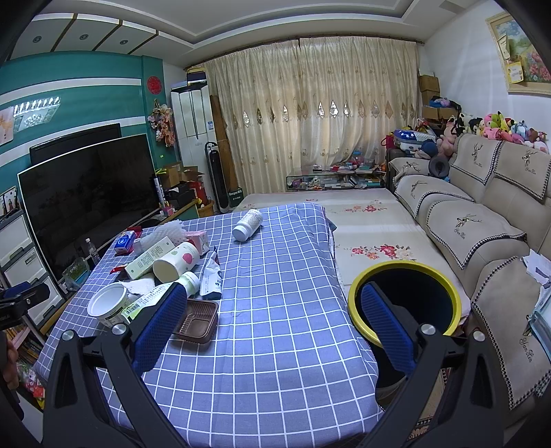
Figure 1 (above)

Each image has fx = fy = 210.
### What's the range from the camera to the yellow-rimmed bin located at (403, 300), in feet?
1.3 ft

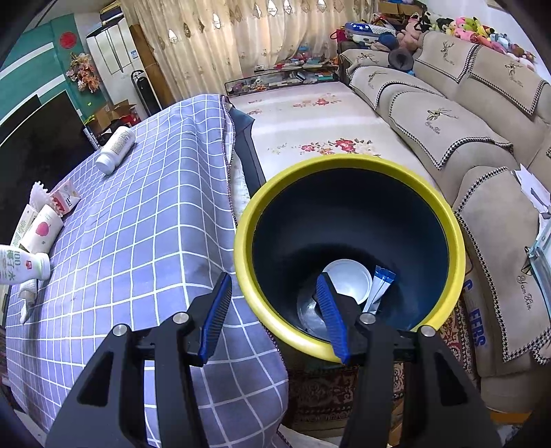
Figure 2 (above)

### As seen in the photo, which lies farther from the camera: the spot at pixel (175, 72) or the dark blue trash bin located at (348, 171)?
The spot at pixel (175, 72)

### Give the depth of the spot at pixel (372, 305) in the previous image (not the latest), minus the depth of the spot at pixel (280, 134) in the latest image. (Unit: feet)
-3.7 ft

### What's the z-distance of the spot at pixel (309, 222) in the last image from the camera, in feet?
0.9 ft

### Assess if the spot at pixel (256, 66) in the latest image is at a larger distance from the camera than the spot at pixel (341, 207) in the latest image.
Yes

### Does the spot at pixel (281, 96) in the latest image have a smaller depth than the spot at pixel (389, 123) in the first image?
Yes

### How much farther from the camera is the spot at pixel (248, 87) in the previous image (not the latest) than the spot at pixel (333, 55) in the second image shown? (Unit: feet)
2.0 ft

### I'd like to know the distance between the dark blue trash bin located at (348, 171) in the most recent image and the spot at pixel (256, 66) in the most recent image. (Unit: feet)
8.5 ft

